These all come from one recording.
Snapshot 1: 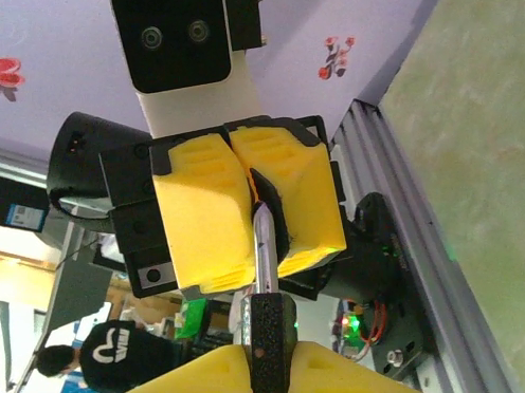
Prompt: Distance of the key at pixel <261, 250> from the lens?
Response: approx. 9.4 cm

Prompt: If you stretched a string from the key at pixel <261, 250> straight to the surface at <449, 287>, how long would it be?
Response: approx. 28.3 cm

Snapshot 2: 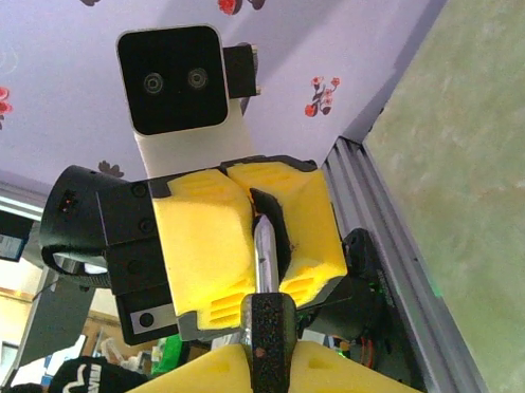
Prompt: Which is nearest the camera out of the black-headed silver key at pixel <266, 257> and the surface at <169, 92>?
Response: the black-headed silver key at pixel <266, 257>

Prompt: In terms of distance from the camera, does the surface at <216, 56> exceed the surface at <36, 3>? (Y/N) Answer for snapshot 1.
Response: N

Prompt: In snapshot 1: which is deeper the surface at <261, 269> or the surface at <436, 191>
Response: the surface at <436, 191>

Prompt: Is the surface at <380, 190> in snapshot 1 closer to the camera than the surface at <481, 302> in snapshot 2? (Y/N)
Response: N

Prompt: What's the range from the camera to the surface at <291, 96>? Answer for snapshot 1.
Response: approx. 63.2 cm

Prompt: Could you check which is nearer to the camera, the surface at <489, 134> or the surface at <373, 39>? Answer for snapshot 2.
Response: the surface at <489, 134>

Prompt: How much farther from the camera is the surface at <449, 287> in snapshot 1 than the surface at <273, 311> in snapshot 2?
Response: 24.7 cm

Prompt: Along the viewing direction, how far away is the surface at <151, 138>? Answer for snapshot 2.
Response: approx. 17.4 cm

